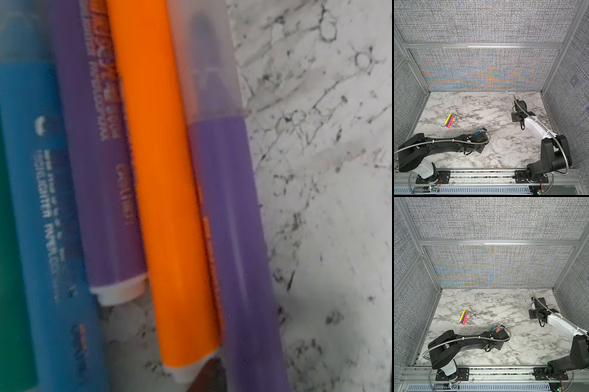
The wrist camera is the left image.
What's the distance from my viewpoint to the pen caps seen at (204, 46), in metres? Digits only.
0.112
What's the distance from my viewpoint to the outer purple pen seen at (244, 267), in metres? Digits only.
0.106
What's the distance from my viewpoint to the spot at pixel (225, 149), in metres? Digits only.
0.105
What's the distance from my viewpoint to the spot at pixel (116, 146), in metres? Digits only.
0.114
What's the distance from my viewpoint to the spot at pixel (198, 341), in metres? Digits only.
0.111
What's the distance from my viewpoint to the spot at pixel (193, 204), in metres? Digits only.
0.111
